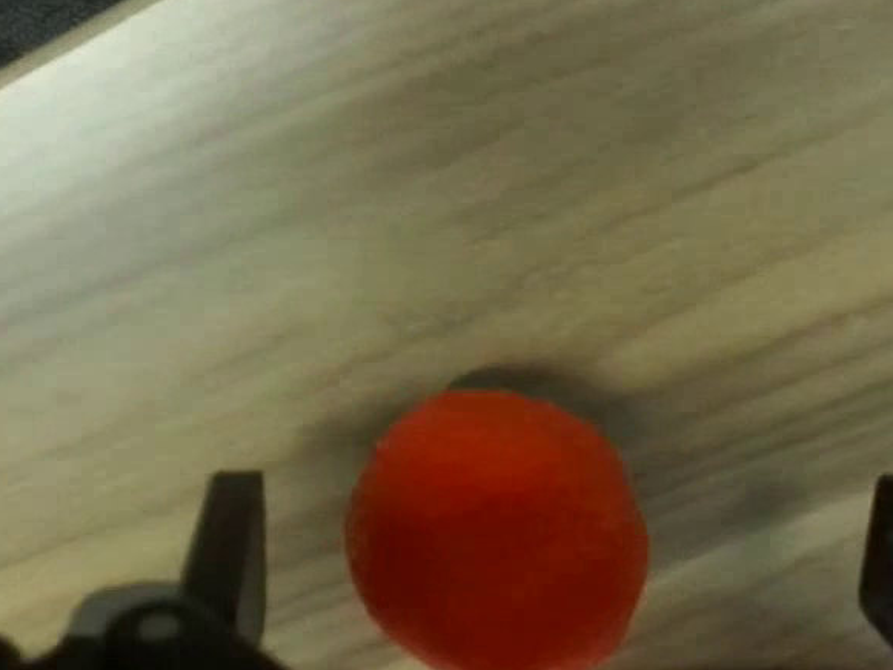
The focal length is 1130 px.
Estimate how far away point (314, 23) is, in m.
0.17
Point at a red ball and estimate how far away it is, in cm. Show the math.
Pixel: (492, 521)
Edges: (356, 491), (643, 587)
Span in pixels = √((643 − 356)² + (587 − 491)²) = 303 px
True span ≈ 4.3 cm
Depth = focal length × true span ÷ span in pixels = 1130 × 4.3 ÷ 303 = 16.0 cm
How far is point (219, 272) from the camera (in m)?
0.18
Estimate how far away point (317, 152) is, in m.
0.18
